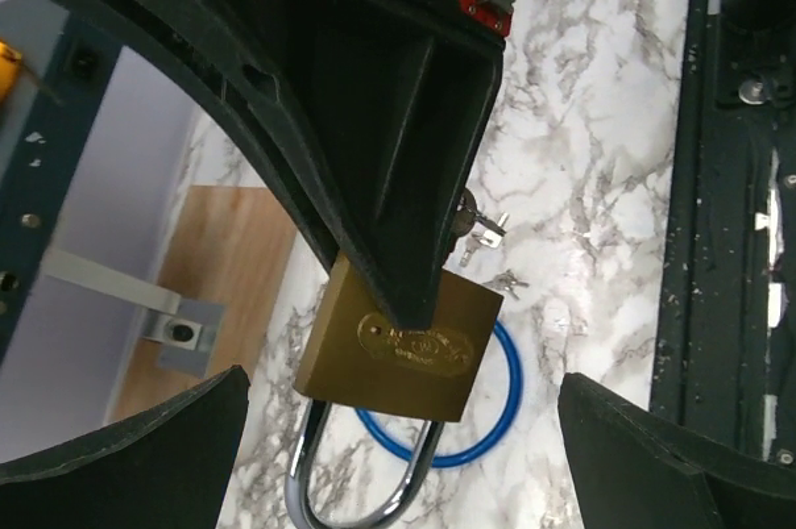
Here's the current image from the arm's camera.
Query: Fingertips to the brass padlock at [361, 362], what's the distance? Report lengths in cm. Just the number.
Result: 1.6
